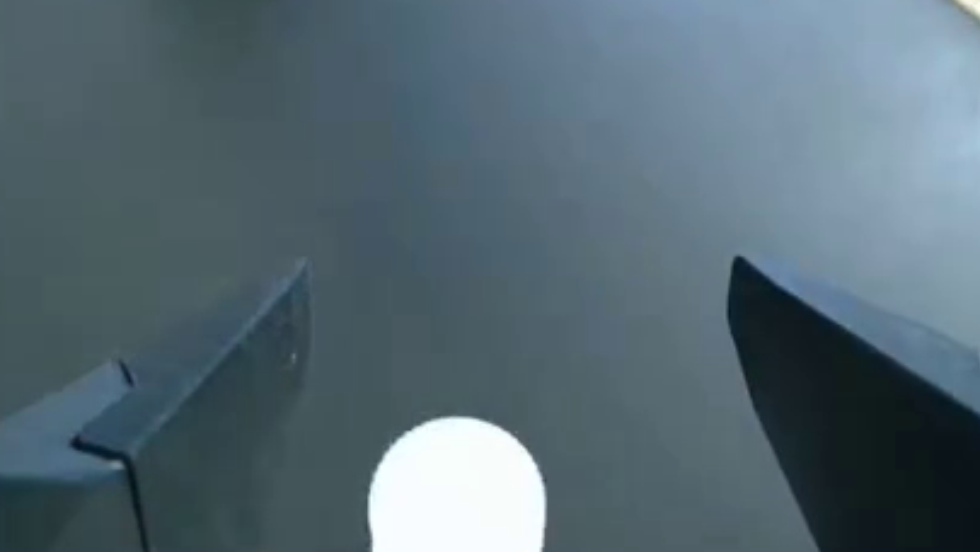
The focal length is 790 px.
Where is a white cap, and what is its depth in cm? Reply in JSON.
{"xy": [456, 497], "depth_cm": 14.1}
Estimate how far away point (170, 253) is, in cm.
25.7
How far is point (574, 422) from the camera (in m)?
0.216
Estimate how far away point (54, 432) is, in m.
0.062
